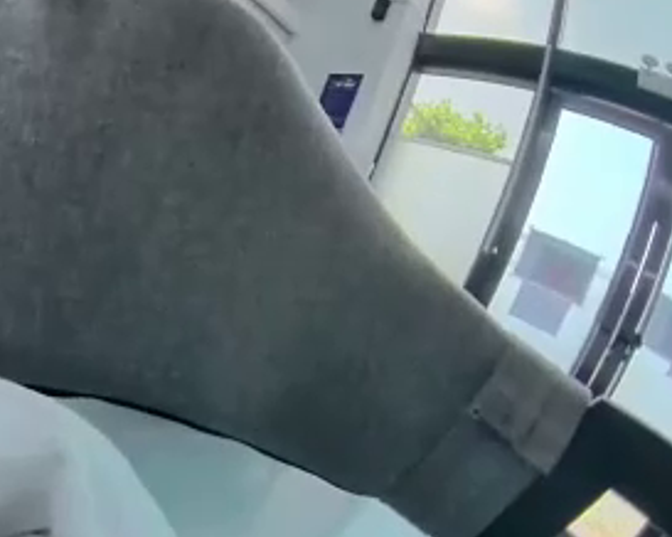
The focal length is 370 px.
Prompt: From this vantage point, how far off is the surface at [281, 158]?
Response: Maybe 0.192 metres.

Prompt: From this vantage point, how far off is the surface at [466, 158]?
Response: Maybe 2.656 metres.

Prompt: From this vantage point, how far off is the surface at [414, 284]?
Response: Maybe 0.192 metres.

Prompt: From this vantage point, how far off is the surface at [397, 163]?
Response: Maybe 2.853 metres.

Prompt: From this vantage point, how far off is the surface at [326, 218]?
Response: Maybe 0.193 metres.

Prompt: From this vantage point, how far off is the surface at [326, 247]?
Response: Maybe 0.190 metres.

